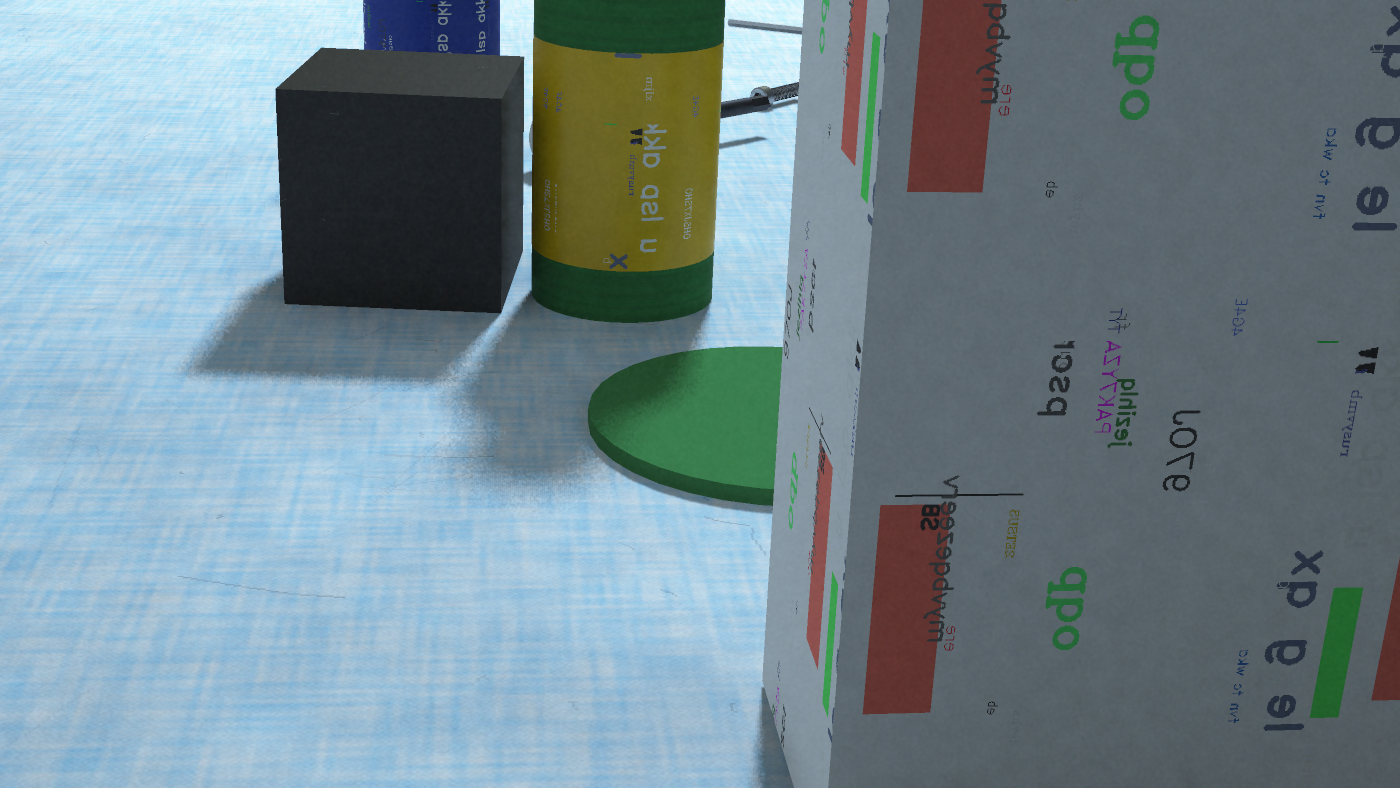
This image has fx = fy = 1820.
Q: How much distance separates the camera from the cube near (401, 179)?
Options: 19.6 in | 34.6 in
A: 19.6 in
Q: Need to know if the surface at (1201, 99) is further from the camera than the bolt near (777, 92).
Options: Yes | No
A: No
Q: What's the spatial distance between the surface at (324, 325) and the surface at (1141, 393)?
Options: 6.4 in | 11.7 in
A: 11.7 in
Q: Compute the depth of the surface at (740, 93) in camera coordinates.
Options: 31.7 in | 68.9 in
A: 31.7 in
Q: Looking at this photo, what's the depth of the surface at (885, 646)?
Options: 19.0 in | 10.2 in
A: 10.2 in
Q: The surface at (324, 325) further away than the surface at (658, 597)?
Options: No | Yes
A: Yes
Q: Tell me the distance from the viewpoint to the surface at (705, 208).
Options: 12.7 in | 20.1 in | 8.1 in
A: 20.1 in
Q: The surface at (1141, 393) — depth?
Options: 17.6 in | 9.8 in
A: 9.8 in
